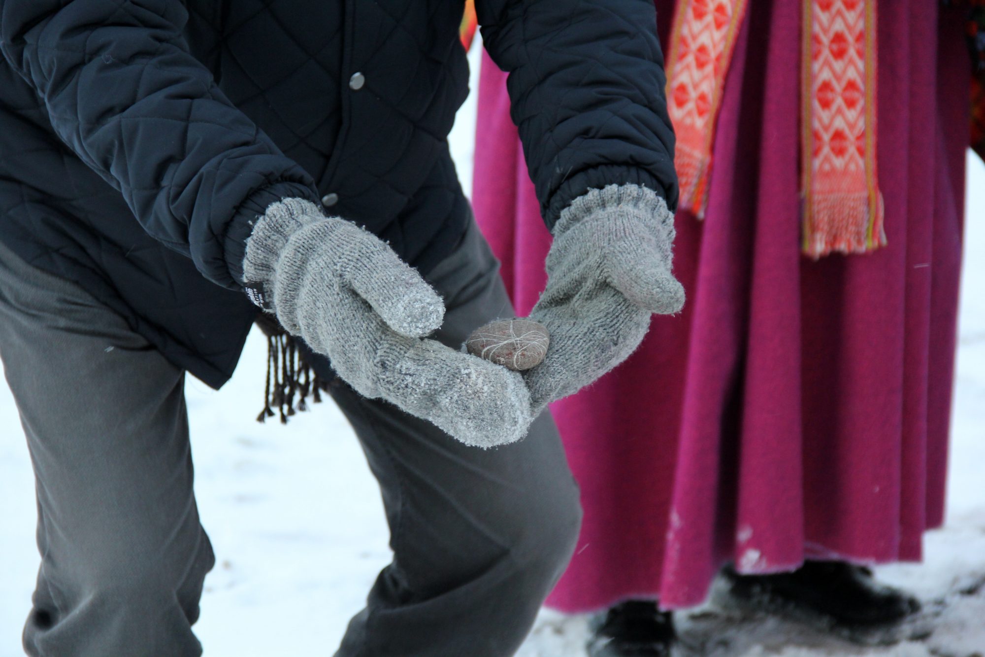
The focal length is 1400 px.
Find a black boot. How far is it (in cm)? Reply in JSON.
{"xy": [823, 595], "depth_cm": 171.4}
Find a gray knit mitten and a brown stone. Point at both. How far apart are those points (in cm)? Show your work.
Gray knit mitten: at (377, 323), depth ≈ 100.3 cm
Brown stone: at (510, 343), depth ≈ 104.8 cm
Difference in the image plane ≈ 9.7 cm
Depth difference = 104.8 − 100.3 = 4.5 cm
Straight-line distance = √(difference in the image plane² + depth difference²) = √(9.7² + 4.5²) = 10.7 cm
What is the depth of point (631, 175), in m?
1.127
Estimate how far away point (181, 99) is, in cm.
101.2
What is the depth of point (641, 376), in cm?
167.8
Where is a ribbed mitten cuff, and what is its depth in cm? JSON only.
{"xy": [619, 205], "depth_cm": 111.1}
